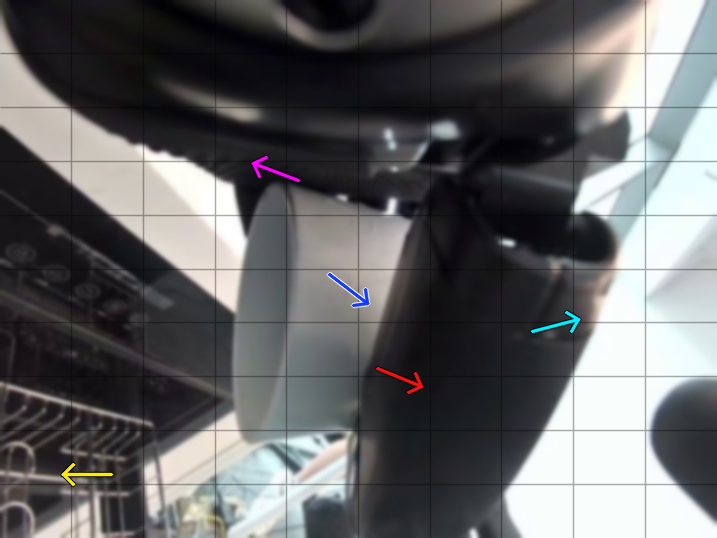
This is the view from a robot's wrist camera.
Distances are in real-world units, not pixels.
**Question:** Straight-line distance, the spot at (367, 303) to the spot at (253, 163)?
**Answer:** about 4.2 centimetres

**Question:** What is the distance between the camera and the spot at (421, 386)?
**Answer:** about 6.3 centimetres

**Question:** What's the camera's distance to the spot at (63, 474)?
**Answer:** about 42.2 centimetres

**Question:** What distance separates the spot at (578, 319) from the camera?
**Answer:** about 5.3 centimetres

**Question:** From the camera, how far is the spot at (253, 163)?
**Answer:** about 7.5 centimetres

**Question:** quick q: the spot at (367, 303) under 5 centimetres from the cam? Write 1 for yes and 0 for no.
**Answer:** 0

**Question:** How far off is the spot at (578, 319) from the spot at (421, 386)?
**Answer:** about 2.9 centimetres

